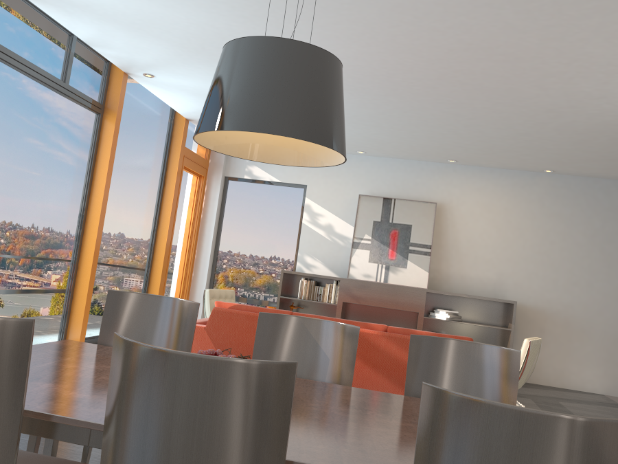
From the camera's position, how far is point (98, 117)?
6.77m

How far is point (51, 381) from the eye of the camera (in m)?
2.01

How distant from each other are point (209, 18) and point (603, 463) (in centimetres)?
459

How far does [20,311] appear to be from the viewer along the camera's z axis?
19.2 feet

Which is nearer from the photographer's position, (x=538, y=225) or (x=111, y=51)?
(x=111, y=51)

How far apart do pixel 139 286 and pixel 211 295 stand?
171 cm

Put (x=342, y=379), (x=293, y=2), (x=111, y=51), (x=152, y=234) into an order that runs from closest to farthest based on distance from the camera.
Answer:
(x=342, y=379), (x=293, y=2), (x=111, y=51), (x=152, y=234)

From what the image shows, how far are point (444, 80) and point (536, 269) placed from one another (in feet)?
14.7

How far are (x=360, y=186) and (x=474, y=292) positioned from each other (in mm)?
2400

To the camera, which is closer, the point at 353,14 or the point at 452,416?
the point at 452,416

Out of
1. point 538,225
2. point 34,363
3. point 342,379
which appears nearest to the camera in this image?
point 34,363

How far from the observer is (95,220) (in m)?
6.73

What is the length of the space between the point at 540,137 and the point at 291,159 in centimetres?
568

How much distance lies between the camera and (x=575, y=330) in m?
9.03

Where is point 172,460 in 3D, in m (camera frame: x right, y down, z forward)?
(-0.31, 0.51, 1.38)

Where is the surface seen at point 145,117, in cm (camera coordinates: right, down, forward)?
(-214, -150, 795)

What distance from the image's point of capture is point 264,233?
9.98 metres

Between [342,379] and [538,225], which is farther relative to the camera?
[538,225]

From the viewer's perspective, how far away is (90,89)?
21.6 feet

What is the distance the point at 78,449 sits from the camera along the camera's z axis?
11.6 ft

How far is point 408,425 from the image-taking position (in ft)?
6.87

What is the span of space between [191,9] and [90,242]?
120 inches

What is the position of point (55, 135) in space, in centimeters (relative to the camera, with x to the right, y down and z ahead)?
(-254, -97, 606)
